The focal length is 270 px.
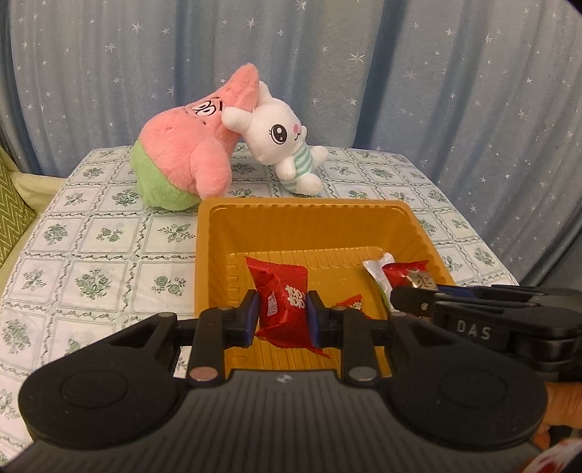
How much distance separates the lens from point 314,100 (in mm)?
586

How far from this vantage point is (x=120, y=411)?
41 millimetres

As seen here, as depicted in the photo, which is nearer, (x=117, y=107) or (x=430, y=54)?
(x=430, y=54)

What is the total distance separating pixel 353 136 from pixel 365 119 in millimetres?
97

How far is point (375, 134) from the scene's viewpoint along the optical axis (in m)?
0.685

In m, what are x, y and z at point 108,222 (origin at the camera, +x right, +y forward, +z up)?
(-0.259, 0.342, 0.012)

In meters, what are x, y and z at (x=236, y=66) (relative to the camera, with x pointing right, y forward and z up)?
(-0.115, 0.563, 0.397)

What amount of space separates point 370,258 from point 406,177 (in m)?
0.309

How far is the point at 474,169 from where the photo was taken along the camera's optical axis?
0.699m

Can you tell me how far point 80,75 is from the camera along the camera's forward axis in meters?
0.542

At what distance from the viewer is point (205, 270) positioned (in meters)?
0.232

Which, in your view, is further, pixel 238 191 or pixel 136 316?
pixel 238 191

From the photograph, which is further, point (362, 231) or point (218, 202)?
point (362, 231)

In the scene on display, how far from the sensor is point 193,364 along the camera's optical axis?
0.209 ft

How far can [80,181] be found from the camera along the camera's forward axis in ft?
1.323

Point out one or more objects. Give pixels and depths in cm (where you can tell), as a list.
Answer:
- small red sweet (351,302)
- crumpled red snack packet (282,302): 13.7 cm
- white rabbit plush (284,146): 38.1 cm
- orange tray (418,233): 31.4 cm
- blue curtain (364,73): 49.7 cm

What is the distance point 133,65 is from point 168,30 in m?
0.134

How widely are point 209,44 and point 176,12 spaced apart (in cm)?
13.7
